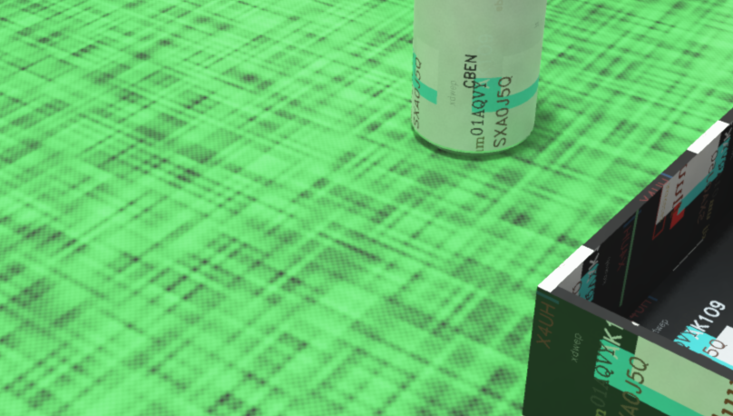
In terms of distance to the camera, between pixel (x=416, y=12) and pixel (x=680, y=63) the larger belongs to pixel (x=680, y=63).
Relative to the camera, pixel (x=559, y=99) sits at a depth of 488 mm.
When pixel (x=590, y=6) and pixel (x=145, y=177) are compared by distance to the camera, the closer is pixel (x=145, y=177).
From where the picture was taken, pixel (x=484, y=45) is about 416 mm away.
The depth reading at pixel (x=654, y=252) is 359 mm.
